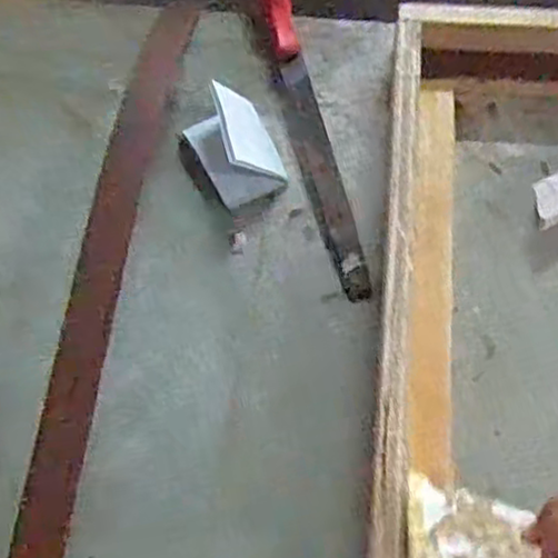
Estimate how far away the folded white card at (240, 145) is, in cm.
55.7
